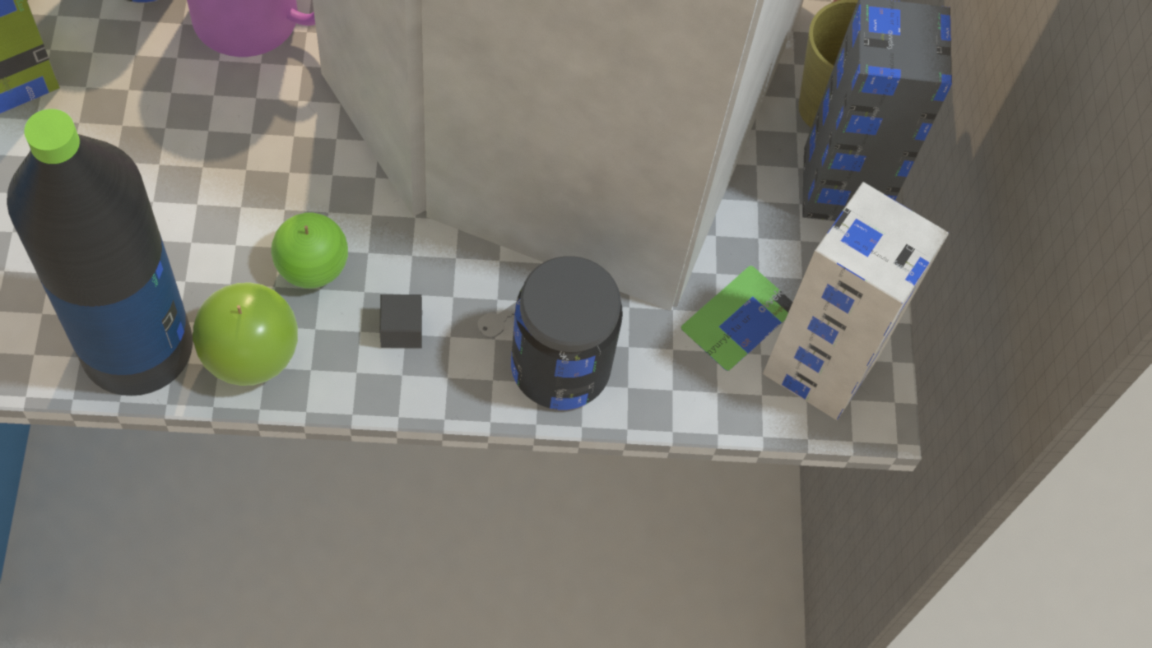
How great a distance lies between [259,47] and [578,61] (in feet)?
1.397

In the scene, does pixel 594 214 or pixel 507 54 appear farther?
pixel 594 214

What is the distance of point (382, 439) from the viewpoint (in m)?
1.281

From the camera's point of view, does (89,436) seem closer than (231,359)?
No

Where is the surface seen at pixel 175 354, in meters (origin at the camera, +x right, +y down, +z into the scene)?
(-0.306, 0.023, 1.242)

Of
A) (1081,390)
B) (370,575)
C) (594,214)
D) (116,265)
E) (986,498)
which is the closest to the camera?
(116,265)

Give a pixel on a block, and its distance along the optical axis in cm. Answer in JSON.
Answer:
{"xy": [401, 321], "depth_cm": 126.8}

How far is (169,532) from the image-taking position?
2.087 m

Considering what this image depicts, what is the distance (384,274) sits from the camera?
1.322 metres

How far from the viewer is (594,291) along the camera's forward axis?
1.194 m

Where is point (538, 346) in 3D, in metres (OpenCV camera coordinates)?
(-0.027, 0.017, 1.191)

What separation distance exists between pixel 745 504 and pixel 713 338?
2.888 ft

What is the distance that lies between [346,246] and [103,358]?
0.210m

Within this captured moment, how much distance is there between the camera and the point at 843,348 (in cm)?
119.9

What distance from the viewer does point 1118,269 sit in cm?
110.6

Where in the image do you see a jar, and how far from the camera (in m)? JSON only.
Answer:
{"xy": [565, 332], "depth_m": 1.177}

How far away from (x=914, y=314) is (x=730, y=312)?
37.5 cm

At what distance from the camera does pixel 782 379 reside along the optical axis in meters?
1.293

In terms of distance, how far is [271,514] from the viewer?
2.107 m
